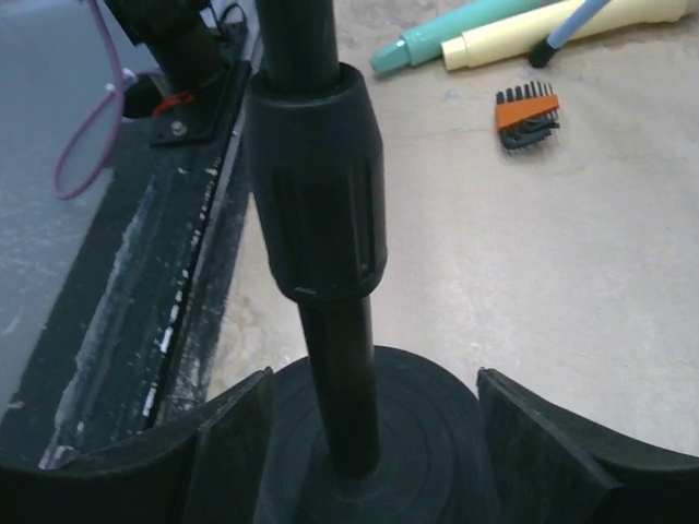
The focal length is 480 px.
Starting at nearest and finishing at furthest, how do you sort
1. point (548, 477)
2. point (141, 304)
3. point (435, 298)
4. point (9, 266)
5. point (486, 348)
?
point (548, 477) → point (486, 348) → point (435, 298) → point (141, 304) → point (9, 266)

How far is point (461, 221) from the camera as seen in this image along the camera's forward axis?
349 mm

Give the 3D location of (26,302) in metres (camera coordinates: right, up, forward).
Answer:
(-0.266, -0.034, 0.407)

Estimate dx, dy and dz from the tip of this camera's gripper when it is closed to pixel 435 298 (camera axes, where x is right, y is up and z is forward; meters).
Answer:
(0.050, 0.013, 0.174)

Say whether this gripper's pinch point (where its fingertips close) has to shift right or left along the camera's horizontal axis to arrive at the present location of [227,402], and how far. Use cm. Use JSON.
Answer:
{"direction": "left", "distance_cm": 3.6}

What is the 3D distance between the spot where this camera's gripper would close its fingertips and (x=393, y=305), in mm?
182

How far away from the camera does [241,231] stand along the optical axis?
402mm

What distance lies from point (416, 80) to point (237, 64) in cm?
20.5

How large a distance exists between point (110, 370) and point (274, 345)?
122mm

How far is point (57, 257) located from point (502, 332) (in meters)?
0.379

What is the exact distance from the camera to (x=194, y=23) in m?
0.471

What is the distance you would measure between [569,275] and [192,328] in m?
0.271

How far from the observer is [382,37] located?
506 mm

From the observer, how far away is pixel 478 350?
0.292 metres

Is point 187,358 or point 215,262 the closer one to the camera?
point 187,358

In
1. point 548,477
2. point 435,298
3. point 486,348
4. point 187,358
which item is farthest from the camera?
point 187,358

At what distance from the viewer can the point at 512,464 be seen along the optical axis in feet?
0.352

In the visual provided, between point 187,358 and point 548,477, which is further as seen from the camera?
point 187,358

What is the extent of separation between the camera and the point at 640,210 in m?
0.315

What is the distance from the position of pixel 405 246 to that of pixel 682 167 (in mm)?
208

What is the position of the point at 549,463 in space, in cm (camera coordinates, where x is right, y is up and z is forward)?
(3.7, -3.7, 8.4)

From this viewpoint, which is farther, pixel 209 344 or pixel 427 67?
pixel 427 67

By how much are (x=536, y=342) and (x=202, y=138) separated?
35.7 centimetres

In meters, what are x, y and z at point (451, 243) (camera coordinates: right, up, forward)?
(0.074, 0.013, 0.340)

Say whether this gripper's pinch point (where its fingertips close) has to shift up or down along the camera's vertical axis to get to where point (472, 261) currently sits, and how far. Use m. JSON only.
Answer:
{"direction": "up", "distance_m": 0.038}

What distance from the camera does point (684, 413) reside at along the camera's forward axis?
0.242m

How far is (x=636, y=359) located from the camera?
0.863ft
